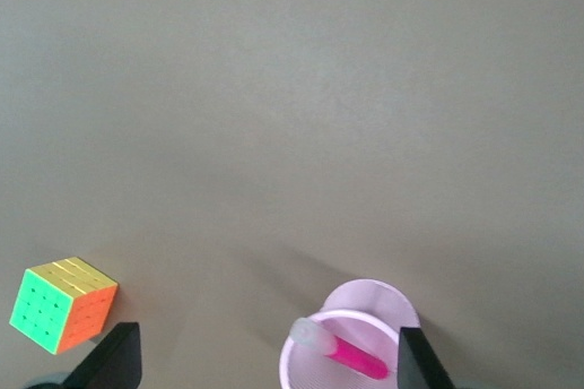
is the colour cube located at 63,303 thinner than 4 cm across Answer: no
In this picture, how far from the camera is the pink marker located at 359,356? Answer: 31.4 cm
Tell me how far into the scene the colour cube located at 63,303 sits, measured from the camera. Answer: 38.9 cm
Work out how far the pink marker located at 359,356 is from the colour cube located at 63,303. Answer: 26.5 cm
